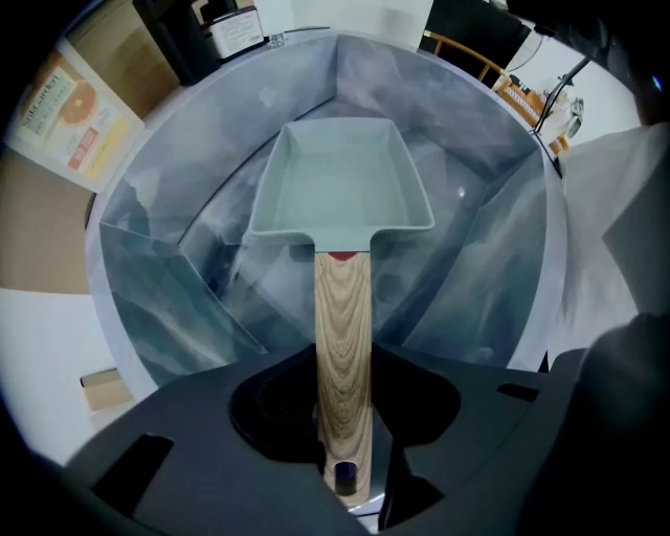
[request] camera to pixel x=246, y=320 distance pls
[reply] 170 mm
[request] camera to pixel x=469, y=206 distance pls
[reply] 183 mm
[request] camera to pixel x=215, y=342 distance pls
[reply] 115 mm
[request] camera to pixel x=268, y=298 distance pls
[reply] 174 mm
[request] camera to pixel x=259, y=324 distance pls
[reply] 169 mm
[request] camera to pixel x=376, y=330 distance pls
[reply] 165 mm
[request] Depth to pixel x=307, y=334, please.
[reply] 166 mm
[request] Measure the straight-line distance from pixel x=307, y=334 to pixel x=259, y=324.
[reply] 59 mm
